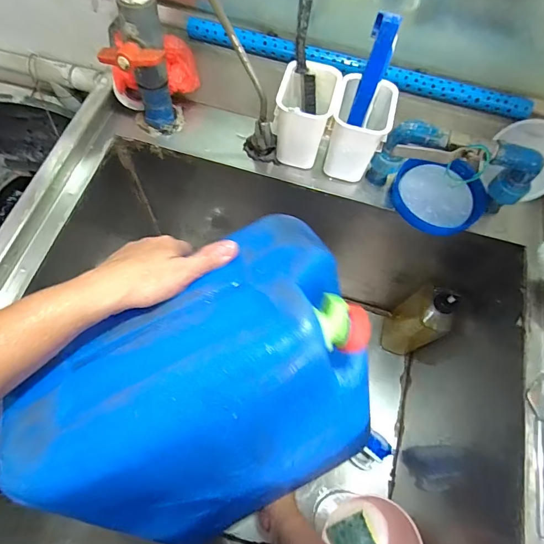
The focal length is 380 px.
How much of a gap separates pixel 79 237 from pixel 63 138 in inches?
5.76

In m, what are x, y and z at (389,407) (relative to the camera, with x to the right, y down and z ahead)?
(0.255, 0.295, 0.849)

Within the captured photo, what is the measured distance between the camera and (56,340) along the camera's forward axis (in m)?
0.281

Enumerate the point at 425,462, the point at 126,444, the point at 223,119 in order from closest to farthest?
the point at 126,444
the point at 223,119
the point at 425,462

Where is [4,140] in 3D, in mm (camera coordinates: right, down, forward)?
(-554, -272, 771)

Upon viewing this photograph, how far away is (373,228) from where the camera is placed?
2.933 ft

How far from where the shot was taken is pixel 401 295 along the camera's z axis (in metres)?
0.867

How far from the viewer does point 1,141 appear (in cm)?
77.4

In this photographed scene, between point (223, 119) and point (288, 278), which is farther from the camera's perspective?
point (223, 119)

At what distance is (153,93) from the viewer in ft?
1.745

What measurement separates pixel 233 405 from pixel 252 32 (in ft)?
1.638

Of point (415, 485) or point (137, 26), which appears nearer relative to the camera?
point (137, 26)

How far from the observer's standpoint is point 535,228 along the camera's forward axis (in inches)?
22.19

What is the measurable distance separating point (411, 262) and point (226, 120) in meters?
0.504

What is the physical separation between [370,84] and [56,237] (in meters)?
0.441

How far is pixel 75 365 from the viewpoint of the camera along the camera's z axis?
1.043 ft

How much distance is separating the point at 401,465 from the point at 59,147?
852 mm

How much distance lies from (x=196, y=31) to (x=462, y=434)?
0.859 meters

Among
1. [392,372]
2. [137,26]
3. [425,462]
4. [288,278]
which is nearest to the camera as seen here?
[288,278]

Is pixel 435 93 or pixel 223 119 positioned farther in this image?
pixel 223 119

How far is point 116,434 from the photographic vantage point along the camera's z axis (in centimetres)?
28.0

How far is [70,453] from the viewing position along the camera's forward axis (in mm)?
279

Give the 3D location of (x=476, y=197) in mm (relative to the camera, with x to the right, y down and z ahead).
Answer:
(284, -103, 535)
